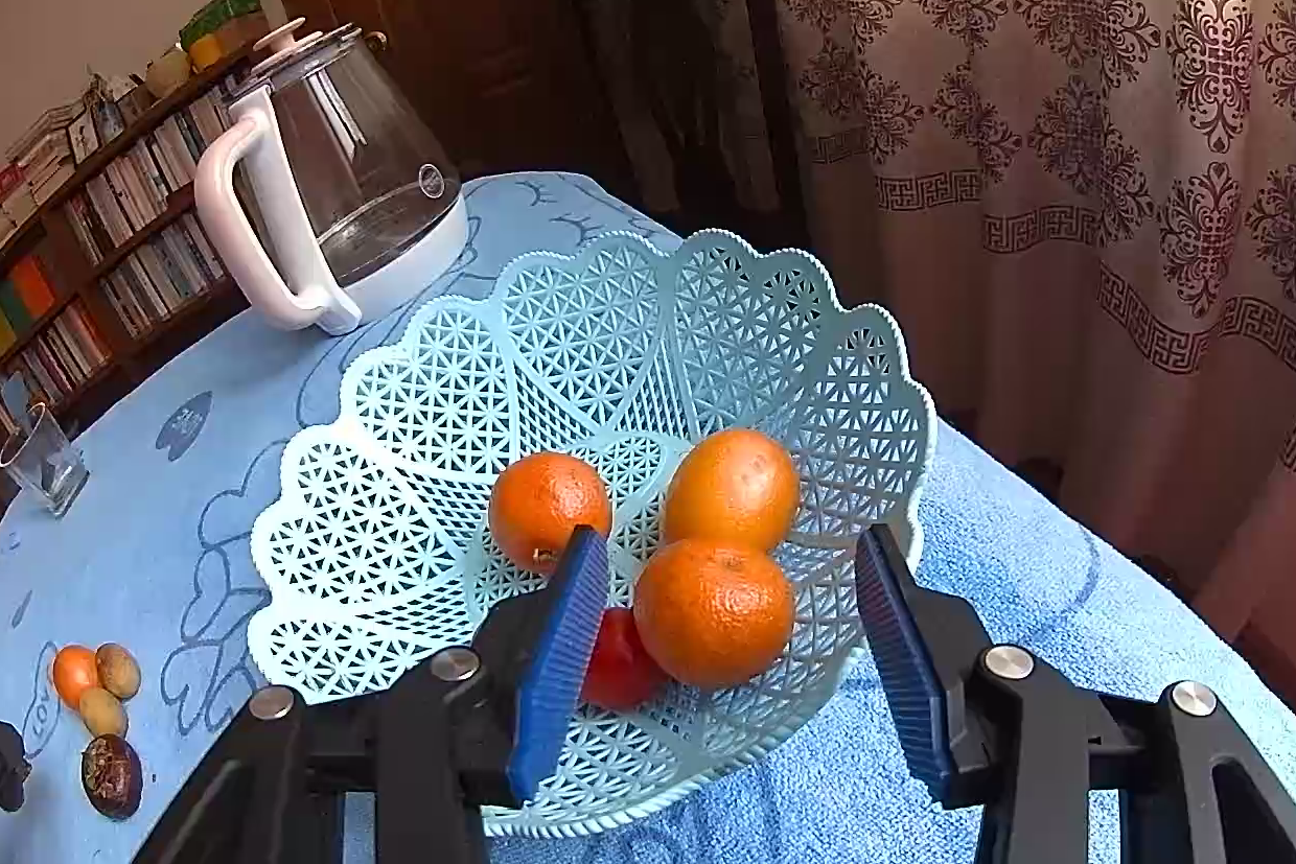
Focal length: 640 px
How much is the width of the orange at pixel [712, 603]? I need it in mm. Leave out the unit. 39
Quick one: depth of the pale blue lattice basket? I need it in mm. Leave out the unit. 259
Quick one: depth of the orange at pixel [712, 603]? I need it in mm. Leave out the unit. 142
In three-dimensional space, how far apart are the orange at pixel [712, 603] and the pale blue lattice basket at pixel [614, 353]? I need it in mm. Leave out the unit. 139
